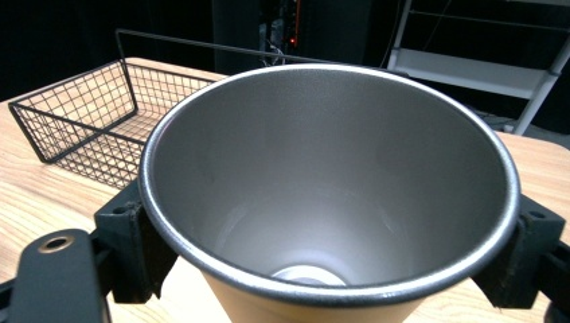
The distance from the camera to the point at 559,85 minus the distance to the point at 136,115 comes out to 3.8 ft.
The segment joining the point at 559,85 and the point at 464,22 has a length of 2.0 ft.
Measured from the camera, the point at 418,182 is 0.3 ft away.
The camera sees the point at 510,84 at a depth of 4.8 ft.
